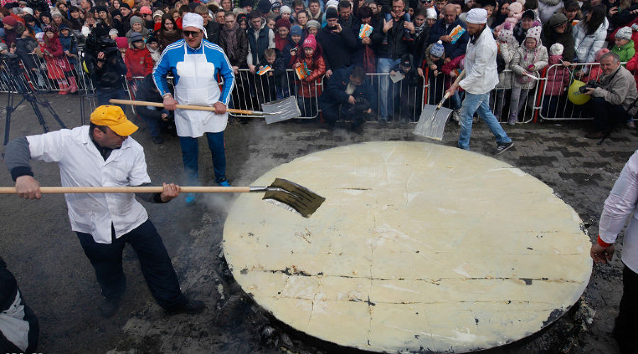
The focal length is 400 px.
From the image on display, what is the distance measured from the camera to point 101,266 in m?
3.54

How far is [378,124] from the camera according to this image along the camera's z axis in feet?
24.2

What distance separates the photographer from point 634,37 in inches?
265

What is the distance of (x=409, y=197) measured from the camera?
13.4 feet

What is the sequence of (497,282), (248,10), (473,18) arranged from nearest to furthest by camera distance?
(497,282) < (473,18) < (248,10)

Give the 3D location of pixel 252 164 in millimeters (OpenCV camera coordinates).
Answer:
(-1045, -193, 6277)

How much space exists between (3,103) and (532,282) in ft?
39.0

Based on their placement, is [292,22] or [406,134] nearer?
[406,134]

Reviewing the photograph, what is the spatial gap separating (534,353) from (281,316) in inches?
78.7

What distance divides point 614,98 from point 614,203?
14.8 feet

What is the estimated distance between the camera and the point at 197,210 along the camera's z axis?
524cm

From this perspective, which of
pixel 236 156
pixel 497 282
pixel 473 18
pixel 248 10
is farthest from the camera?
pixel 248 10

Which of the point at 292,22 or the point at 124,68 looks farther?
the point at 292,22

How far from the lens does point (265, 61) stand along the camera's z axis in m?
7.52

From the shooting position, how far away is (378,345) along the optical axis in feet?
8.82

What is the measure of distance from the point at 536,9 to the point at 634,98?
250 cm

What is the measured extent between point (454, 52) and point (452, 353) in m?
5.56

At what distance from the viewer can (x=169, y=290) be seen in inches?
140

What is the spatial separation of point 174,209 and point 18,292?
2.26 m

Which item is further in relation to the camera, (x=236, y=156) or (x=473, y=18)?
(x=236, y=156)

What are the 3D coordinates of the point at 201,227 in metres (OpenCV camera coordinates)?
(-1.43, 0.62, 4.92)

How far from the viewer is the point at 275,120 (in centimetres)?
622

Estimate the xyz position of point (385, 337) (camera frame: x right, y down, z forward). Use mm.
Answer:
(451, 1092, 2738)
